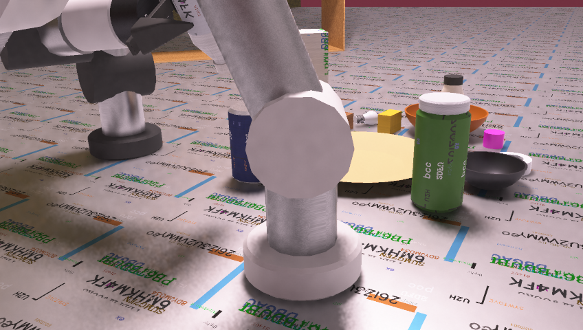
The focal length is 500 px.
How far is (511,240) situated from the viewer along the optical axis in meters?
0.558

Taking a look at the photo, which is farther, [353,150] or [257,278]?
[257,278]

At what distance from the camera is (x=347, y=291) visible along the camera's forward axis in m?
0.476

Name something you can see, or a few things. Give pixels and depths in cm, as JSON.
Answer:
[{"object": "block", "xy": [389, 122], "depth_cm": 93.8}, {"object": "bulb", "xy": [366, 118], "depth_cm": 99.8}, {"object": "jar", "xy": [441, 151], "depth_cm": 59.6}, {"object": "cylinder", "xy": [493, 139], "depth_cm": 85.0}]

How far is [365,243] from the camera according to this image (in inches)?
22.14

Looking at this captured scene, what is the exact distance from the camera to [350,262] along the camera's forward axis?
1.534 ft

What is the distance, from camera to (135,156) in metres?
0.851

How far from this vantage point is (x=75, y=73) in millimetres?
1717

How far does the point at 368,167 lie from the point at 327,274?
347 millimetres

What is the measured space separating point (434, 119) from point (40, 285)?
46.1 cm

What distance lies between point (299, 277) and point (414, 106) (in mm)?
634

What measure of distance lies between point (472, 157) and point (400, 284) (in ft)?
1.087

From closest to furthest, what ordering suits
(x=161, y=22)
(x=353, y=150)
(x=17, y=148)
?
(x=353, y=150), (x=161, y=22), (x=17, y=148)

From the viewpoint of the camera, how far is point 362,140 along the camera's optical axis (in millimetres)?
877

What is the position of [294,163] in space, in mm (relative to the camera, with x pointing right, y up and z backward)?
(3, 1, -423)

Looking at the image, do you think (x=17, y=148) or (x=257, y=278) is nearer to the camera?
(x=257, y=278)

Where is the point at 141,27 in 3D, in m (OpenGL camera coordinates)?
(-0.161, 0.148, -0.538)

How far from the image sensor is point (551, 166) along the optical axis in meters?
0.773
